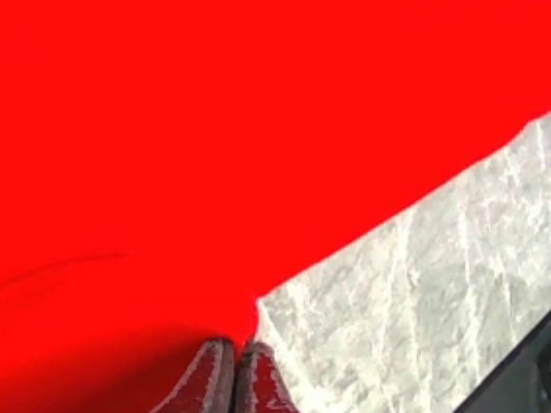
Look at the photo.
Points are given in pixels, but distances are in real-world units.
distance the spot at pixel x=439, y=336 and the spot at pixel x=267, y=336
11.5 centimetres.
Estimate the real-world distance between the spot at pixel x=117, y=121 and the spot at pixel x=129, y=86.
1.4 centimetres.
Could you estimate how far the spot at pixel x=129, y=86 is from the camera?
25.3 centimetres.
depth check: the spot at pixel x=267, y=336 vs the spot at pixel x=538, y=355, which is farther
The spot at pixel x=538, y=355.
How far from the camera would you say the spot at pixel x=439, y=336 is?
38.8 centimetres.
